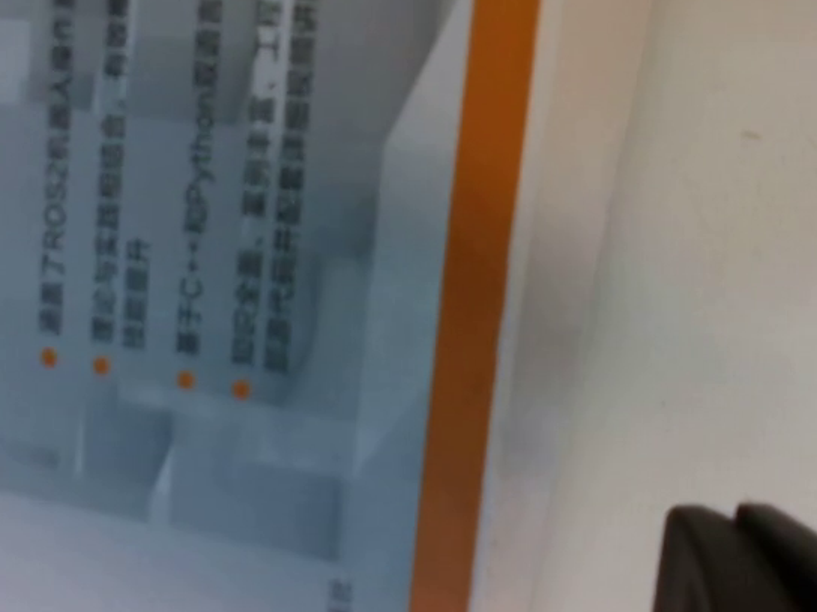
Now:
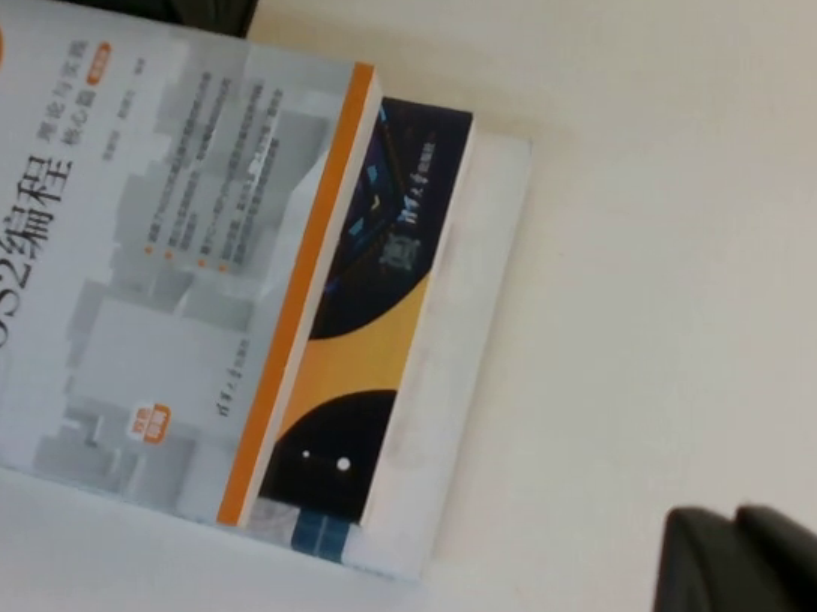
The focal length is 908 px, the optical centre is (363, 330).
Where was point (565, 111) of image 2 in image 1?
out of view
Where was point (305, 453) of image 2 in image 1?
out of view
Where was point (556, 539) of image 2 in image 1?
out of view
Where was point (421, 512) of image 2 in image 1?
out of view
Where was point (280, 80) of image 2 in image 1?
out of view
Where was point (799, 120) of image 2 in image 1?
out of view
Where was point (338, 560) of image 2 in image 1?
out of view
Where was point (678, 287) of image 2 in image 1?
out of view
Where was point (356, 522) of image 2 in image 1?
out of view
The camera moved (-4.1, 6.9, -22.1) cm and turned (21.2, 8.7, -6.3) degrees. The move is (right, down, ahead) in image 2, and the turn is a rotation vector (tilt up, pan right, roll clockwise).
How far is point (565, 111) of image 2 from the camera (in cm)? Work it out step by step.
Match in image 1: out of view, so can't triangulate
Depth ≈ 41.8 cm
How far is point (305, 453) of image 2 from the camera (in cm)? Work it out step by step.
Match in image 1: out of view, so can't triangulate
Depth ≈ 34.2 cm
